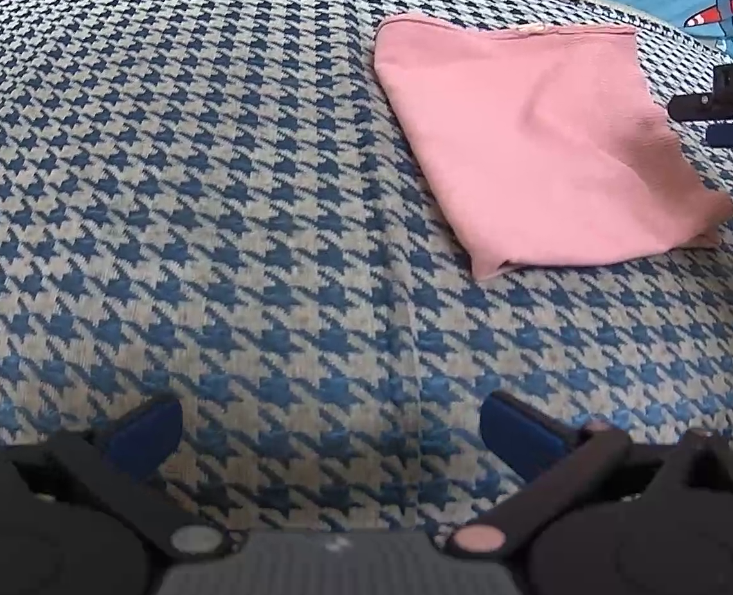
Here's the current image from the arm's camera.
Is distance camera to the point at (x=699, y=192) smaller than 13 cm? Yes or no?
No
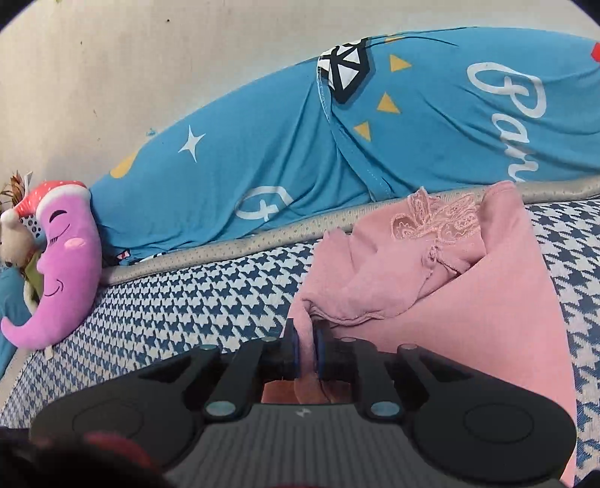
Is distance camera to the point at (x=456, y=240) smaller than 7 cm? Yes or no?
No
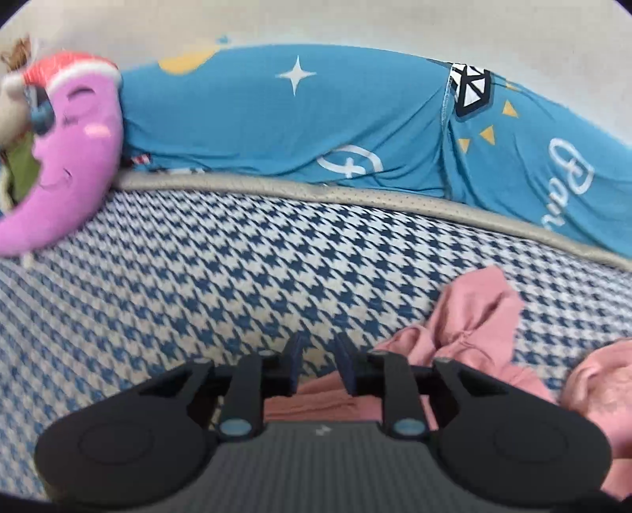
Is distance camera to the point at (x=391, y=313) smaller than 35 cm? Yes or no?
Yes
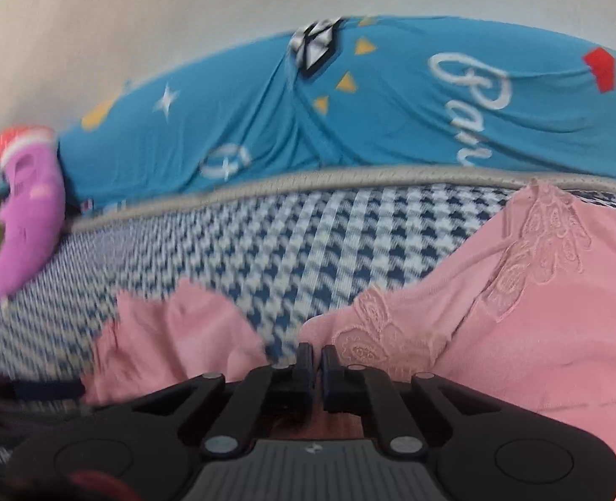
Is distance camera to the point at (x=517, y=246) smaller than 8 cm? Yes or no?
No
